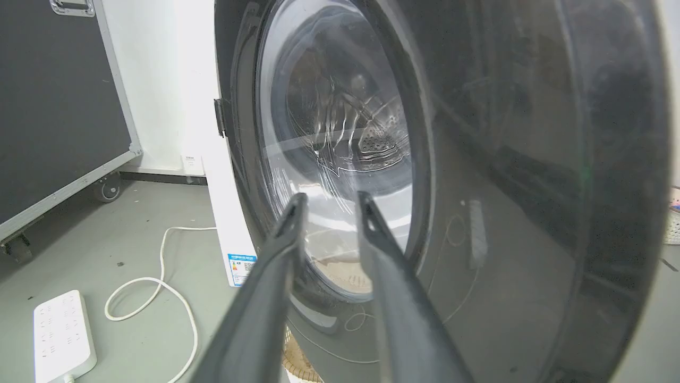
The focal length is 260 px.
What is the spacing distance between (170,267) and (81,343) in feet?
0.85

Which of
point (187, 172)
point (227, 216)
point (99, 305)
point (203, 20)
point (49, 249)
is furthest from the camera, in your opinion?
point (187, 172)

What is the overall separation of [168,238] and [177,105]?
0.52m

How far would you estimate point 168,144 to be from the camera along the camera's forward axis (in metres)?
1.10

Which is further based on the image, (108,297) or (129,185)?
(129,185)

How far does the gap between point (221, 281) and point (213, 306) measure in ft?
0.26

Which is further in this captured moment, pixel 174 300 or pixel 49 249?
pixel 49 249

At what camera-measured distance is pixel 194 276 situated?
0.72m

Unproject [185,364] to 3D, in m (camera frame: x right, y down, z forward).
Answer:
(-0.316, 0.371, 0.518)

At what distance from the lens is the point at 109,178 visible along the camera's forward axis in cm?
101.5

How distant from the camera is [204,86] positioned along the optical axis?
0.43 metres

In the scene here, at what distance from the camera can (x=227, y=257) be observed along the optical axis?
610 mm

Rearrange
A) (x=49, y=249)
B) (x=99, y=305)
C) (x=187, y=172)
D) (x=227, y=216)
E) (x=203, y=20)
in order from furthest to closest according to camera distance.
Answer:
(x=187, y=172) → (x=49, y=249) → (x=99, y=305) → (x=227, y=216) → (x=203, y=20)

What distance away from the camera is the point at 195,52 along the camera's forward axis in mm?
405

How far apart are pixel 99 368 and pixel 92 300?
214 millimetres

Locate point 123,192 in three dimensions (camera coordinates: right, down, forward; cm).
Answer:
(-93.8, 3.3, 110.4)

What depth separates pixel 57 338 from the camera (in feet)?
1.70

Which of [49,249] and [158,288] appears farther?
[49,249]

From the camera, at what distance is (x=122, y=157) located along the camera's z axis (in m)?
1.02

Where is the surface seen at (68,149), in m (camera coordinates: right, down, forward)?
(-0.871, -0.113, 0.795)

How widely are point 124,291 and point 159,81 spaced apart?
75.2 cm

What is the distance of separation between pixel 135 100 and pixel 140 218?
1.556 ft

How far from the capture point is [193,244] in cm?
83.1
